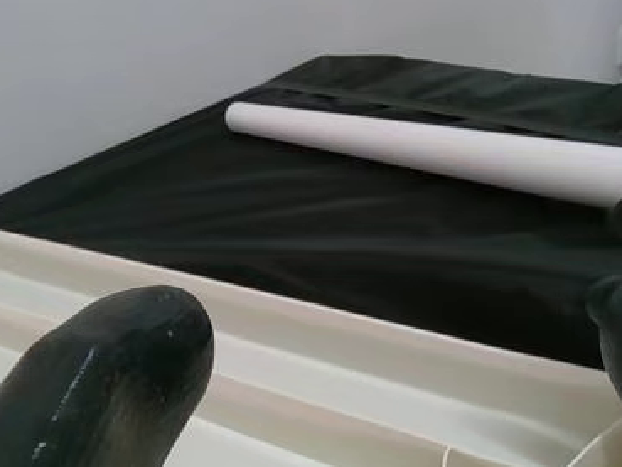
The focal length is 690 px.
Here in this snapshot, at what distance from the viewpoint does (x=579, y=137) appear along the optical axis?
1.627ft

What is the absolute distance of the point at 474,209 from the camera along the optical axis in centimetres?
43.0

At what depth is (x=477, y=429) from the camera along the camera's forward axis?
26.9 centimetres

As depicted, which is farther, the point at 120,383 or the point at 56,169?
the point at 56,169

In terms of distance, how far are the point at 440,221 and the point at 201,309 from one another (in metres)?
0.339

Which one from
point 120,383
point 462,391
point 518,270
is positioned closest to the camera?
point 120,383

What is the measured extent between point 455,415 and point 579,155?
0.675ft

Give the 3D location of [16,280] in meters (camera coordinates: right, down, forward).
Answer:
(-0.170, 0.027, 0.409)

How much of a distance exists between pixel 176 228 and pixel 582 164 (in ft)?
0.845

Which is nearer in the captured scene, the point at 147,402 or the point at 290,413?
the point at 147,402

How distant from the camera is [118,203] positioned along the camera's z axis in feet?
1.657

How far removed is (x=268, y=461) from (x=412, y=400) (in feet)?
0.211

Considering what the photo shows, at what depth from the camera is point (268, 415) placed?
292 millimetres

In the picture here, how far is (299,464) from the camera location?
10.84 inches

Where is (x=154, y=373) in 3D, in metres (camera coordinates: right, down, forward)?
(-0.018, 0.016, 0.082)

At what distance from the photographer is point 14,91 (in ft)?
1.736

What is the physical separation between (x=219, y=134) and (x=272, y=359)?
32.1cm

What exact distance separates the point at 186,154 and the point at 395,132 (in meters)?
0.180

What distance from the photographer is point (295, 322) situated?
0.321 m

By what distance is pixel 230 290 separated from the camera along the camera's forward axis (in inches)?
13.24

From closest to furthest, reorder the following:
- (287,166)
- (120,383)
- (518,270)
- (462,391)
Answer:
(120,383), (462,391), (518,270), (287,166)

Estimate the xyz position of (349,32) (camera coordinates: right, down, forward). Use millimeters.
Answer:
(44, -224, 779)

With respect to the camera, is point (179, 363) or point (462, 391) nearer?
point (179, 363)
